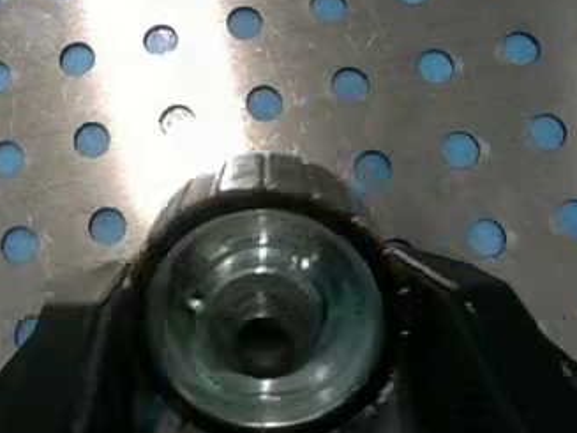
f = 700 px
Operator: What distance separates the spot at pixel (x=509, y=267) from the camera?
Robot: The depth of the spot at pixel (x=509, y=267) is 11.9 cm.
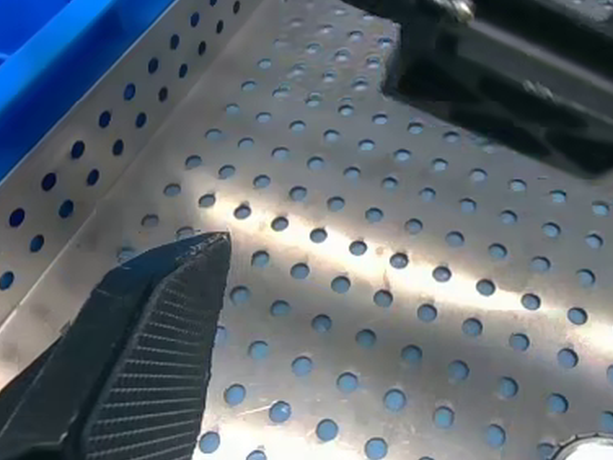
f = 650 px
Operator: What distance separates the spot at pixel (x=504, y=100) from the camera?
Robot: The depth of the spot at pixel (x=504, y=100) is 10.3 cm.
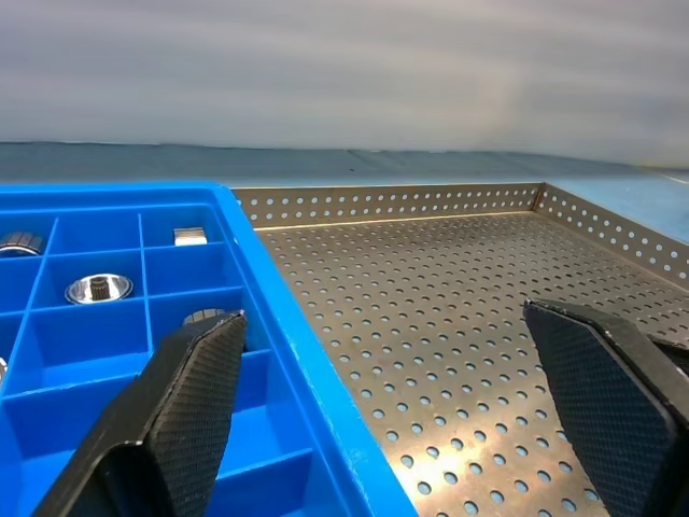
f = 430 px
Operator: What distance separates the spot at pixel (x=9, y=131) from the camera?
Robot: The depth of the spot at pixel (x=9, y=131) is 50.4 cm.
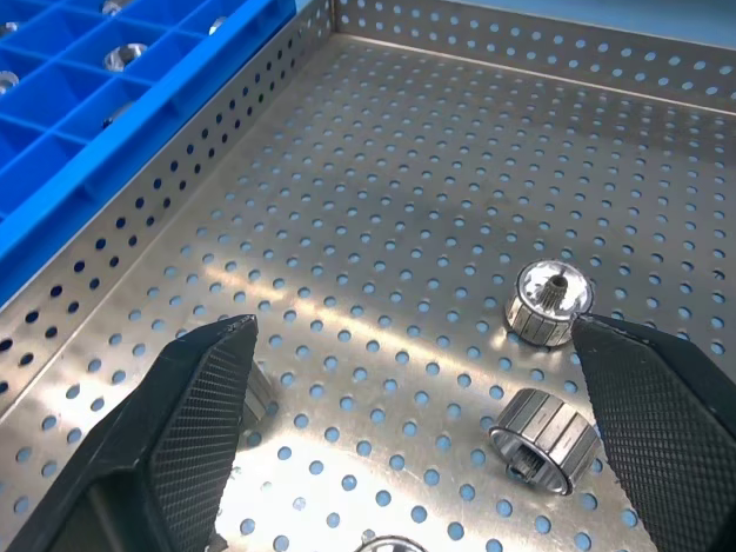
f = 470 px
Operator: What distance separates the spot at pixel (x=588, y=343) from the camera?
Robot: The depth of the spot at pixel (x=588, y=343) is 9.7 cm.
